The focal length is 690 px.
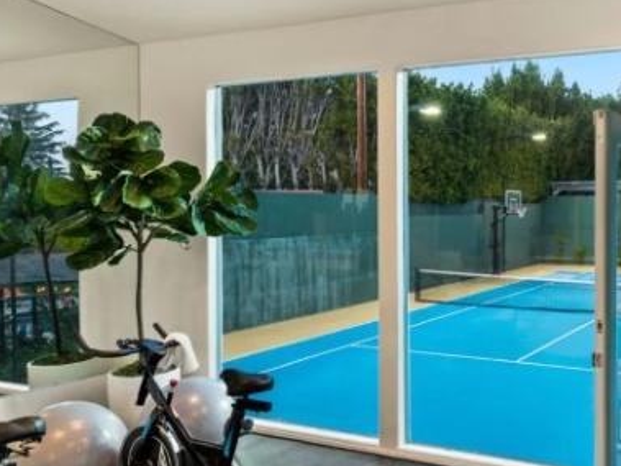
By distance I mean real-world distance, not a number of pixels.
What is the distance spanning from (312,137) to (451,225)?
1191 millimetres

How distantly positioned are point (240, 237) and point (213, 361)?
93 centimetres

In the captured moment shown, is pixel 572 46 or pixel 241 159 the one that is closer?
pixel 572 46

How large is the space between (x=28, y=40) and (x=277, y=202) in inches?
77.2

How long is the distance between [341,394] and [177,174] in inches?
71.2

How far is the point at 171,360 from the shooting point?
3797mm

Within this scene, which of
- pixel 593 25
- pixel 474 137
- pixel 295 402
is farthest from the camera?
pixel 295 402

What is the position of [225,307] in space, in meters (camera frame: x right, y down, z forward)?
(-0.56, 0.55, 5.46)

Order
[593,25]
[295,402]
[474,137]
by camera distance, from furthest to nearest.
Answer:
1. [295,402]
2. [474,137]
3. [593,25]

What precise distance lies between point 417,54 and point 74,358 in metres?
3.10

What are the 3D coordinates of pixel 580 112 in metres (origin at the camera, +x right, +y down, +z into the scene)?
(1.56, -0.70, 3.75)

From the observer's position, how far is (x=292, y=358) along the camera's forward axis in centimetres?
525

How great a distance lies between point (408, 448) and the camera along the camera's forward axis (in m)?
4.32

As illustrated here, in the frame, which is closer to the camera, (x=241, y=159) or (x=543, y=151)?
(x=543, y=151)

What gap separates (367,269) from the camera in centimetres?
458

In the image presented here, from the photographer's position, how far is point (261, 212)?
5346 mm

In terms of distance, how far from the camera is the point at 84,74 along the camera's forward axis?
5548 mm

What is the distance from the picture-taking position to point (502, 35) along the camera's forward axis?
151 inches

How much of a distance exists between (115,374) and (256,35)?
2.39m

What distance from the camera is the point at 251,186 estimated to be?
524cm

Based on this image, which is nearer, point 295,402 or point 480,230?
point 480,230

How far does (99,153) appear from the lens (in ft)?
15.0

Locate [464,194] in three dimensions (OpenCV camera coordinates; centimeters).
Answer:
(100, -25, 435)
